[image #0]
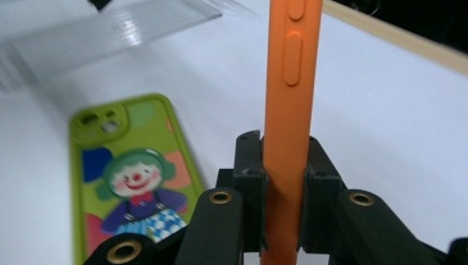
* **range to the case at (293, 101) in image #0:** 7.5 cm
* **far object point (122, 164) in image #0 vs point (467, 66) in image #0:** point (467, 66) in image #0
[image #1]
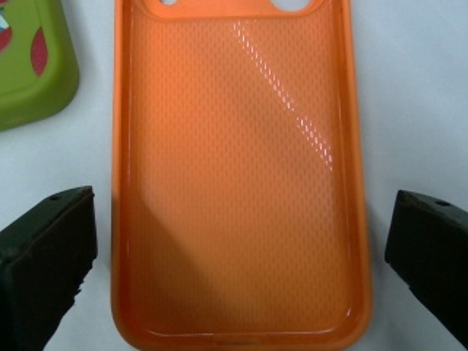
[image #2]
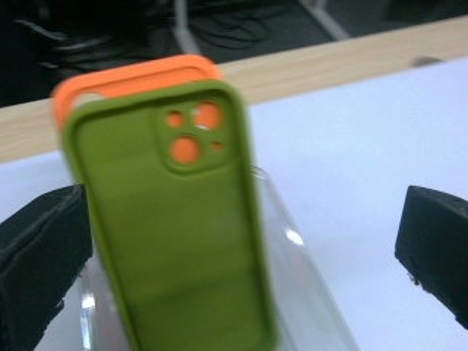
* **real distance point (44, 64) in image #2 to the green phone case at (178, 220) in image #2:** 137.9 cm
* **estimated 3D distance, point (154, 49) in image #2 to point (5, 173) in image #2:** 136.6 cm
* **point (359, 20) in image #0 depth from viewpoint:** 35.7 cm
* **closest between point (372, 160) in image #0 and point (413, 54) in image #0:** point (372, 160) in image #0
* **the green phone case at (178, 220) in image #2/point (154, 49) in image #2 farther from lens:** point (154, 49) in image #2
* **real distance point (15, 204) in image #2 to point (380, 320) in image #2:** 26.8 cm
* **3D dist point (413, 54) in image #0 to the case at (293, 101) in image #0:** 30.6 cm
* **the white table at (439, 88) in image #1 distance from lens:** 10.9 cm
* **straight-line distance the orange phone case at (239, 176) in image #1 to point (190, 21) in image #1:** 5.6 cm
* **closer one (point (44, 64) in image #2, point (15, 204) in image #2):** point (15, 204) in image #2
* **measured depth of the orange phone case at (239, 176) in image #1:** 10.2 cm
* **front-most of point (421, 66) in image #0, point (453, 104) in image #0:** point (453, 104) in image #0
